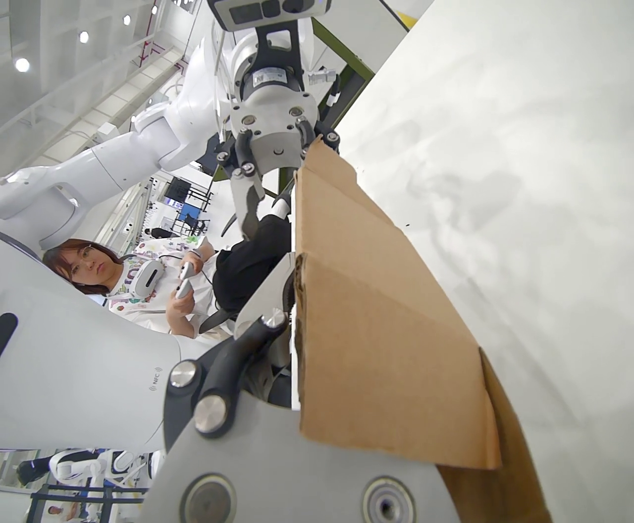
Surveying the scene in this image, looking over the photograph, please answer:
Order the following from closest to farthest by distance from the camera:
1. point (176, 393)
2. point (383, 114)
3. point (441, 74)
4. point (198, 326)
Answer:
point (176, 393) → point (441, 74) → point (383, 114) → point (198, 326)

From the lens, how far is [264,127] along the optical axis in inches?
7.25

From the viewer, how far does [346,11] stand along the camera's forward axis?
1.06 m

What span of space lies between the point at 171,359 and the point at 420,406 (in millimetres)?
504

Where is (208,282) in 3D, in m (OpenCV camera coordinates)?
(-0.421, 0.135, 0.954)

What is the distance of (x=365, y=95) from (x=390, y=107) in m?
0.12

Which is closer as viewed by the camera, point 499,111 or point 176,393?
point 176,393

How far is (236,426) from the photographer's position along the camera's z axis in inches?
2.20

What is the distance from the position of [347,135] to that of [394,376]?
0.53 metres

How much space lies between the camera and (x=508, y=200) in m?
0.21

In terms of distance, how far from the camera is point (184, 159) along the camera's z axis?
15.94 inches

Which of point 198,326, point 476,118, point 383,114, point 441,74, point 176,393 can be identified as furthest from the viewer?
point 198,326

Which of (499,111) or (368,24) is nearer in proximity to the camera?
(499,111)

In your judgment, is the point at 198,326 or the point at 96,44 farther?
the point at 96,44

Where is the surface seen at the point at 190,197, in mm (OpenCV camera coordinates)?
(-2784, -1170, 5338)

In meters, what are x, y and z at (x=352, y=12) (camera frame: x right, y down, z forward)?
(0.199, -1.139, 1.062)

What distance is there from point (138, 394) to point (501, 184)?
1.917 ft

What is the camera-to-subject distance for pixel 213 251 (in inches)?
42.14

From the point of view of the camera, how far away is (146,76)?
532.0cm

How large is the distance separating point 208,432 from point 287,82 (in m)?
0.23

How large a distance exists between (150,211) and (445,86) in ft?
20.83

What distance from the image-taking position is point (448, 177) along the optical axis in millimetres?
270

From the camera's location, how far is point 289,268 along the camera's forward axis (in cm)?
11.1
